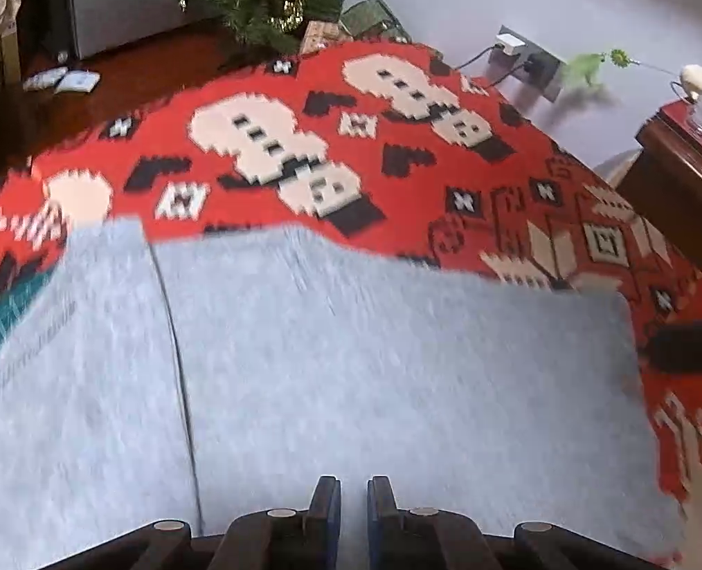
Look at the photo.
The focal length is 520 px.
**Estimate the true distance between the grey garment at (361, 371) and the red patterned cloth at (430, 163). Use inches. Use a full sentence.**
A straight line from the grey garment at (361, 371) to the red patterned cloth at (430, 163) would be 6.3 inches long.

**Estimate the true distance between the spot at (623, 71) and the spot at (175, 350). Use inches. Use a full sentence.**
A straight line from the spot at (623, 71) to the spot at (175, 350) would be 36.6 inches long.

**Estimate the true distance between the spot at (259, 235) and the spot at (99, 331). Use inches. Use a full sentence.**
A straight line from the spot at (259, 235) to the spot at (99, 331) would be 3.5 inches long.

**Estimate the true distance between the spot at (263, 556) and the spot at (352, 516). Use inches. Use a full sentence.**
A straight line from the spot at (263, 556) to the spot at (352, 516) would be 4.1 inches long.

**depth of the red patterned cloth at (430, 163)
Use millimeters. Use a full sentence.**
The z-distance from the camera to the red patterned cloth at (430, 163) is 313 millimeters.

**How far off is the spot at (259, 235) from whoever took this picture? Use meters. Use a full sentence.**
The estimated depth of the spot at (259, 235) from the camera is 0.244 meters.

